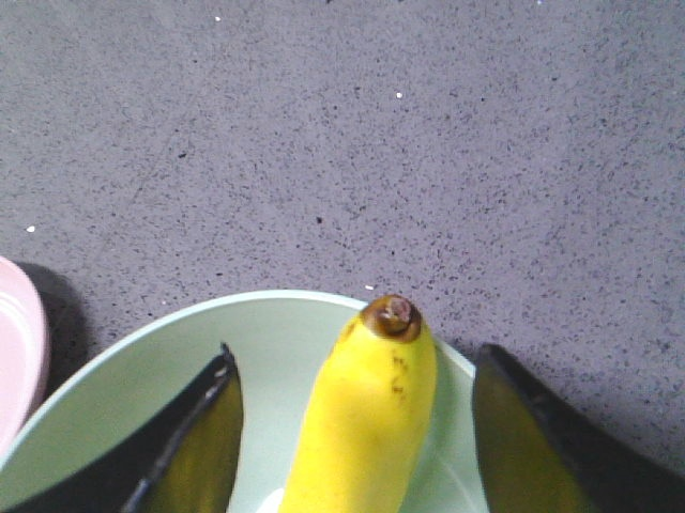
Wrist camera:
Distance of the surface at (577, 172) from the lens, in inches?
Depth: 12.1 in.
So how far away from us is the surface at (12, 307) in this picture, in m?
About 0.320 m from the camera.
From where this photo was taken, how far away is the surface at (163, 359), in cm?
That's 20.6 cm.
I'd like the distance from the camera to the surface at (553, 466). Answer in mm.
Estimated at 72 mm.
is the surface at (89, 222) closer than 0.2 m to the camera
No
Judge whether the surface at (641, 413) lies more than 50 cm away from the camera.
No
